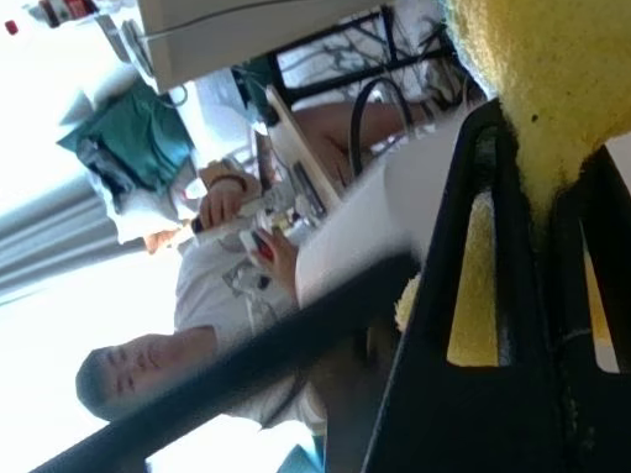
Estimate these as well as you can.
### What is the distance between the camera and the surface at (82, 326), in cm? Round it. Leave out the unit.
434

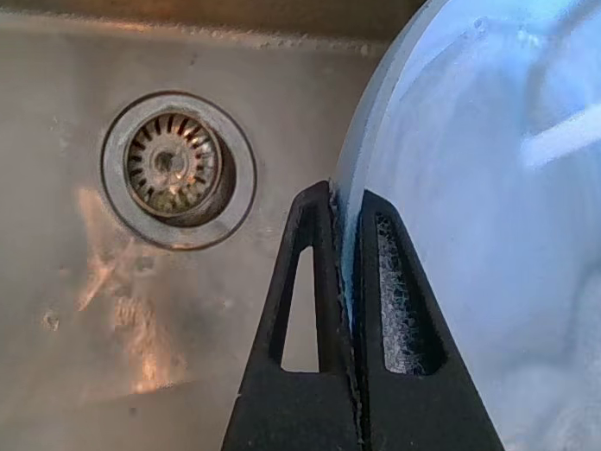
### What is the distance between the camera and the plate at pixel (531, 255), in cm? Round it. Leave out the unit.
20

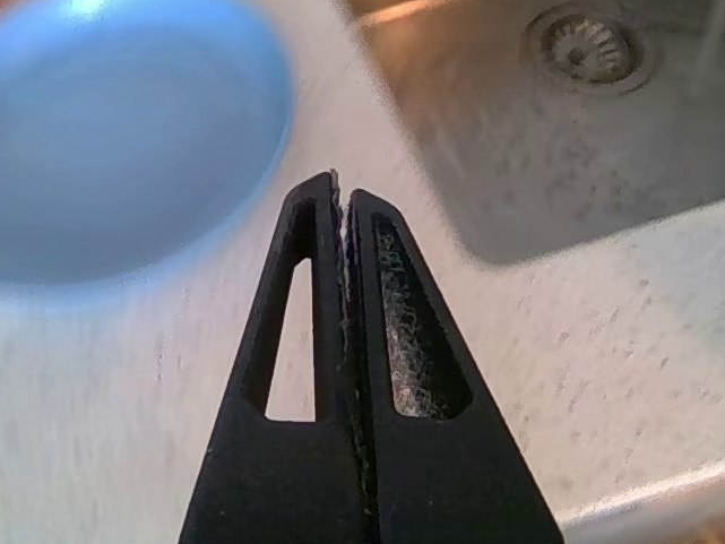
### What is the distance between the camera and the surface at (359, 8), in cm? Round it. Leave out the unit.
71

